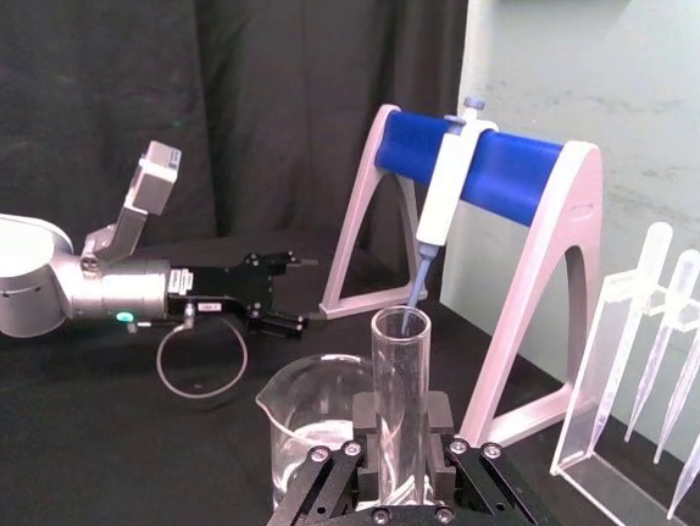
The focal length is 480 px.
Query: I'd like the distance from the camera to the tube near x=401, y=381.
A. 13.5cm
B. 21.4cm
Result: A.
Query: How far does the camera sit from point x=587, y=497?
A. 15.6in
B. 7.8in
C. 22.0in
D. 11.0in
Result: A.
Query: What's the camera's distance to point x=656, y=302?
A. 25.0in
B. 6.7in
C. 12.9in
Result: C.
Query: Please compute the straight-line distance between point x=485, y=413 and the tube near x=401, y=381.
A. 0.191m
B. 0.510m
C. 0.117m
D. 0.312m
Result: D.
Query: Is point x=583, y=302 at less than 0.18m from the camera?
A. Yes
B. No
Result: B.
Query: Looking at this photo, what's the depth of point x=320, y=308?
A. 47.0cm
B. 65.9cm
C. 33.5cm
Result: B.
